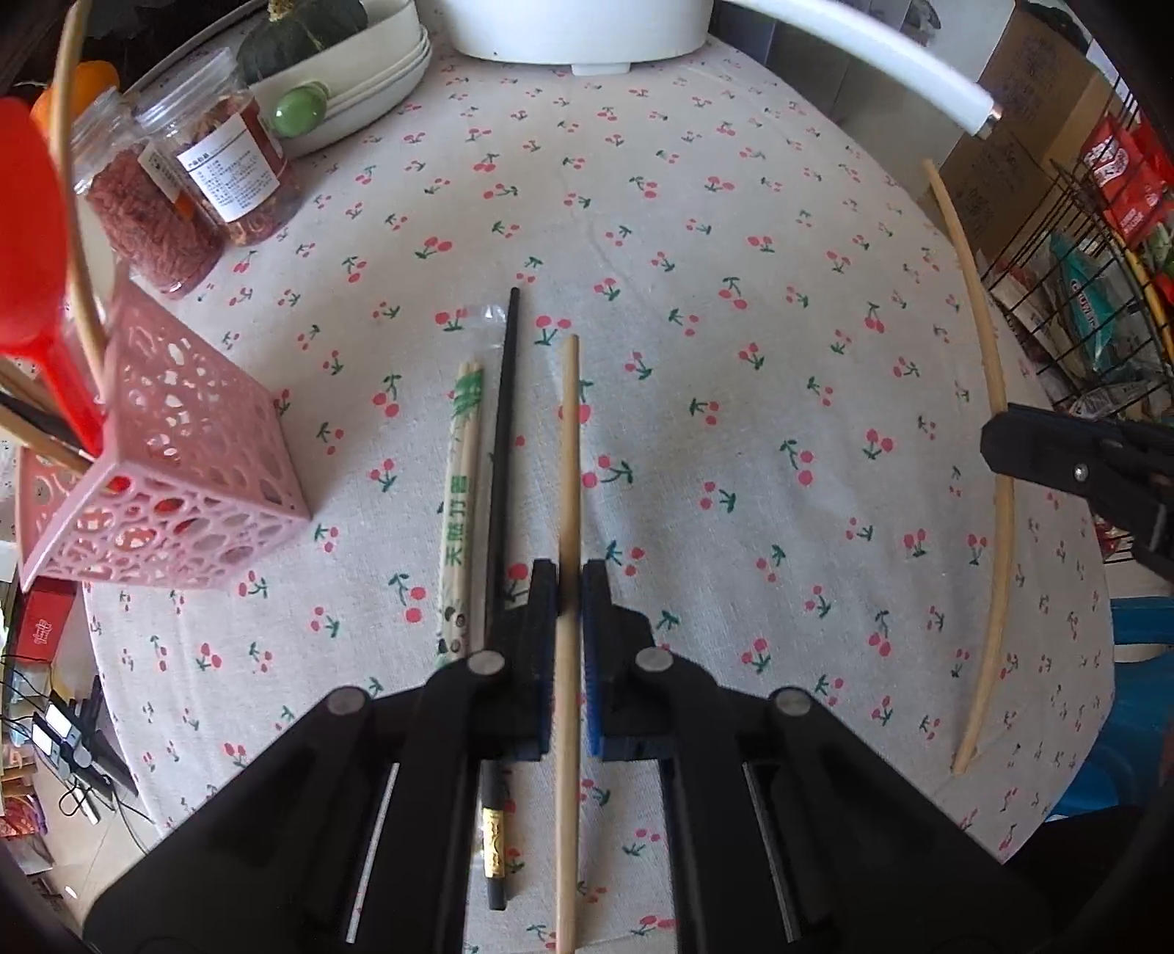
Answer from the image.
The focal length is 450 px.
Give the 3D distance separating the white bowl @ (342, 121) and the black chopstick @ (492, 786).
Approx. 0.347 metres
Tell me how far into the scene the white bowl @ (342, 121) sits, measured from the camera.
Approx. 0.195 metres
